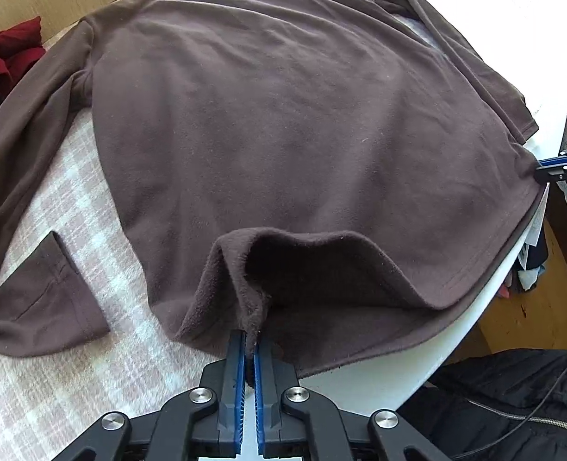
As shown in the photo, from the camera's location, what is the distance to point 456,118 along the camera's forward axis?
0.249 m

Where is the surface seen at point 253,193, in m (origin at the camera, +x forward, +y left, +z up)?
(0.200, 0.021, 0.026)

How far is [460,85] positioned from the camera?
27.0cm

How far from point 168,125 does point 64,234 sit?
0.134 m

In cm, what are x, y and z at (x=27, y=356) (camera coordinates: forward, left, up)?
(15.5, 22.2, -10.5)

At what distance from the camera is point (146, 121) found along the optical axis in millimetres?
218

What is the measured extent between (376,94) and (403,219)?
0.123 metres

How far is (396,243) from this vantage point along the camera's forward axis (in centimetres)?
20.3

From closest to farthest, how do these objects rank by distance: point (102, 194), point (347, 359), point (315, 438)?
point (315, 438) → point (347, 359) → point (102, 194)

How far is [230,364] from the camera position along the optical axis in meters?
0.092

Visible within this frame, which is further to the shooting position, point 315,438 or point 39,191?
point 39,191

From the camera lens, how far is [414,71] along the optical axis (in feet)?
0.886

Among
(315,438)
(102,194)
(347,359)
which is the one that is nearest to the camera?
(315,438)

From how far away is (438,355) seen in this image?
183 mm

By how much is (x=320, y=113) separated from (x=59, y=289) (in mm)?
265

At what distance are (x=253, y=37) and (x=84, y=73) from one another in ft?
0.669

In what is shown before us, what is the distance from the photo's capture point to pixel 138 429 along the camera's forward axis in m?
0.059

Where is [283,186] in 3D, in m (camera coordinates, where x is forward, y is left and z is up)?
(0.204, -0.001, 0.032)

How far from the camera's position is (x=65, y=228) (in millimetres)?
201

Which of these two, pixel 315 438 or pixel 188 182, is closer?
pixel 315 438

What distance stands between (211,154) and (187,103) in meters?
0.062

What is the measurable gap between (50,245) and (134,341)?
120 mm
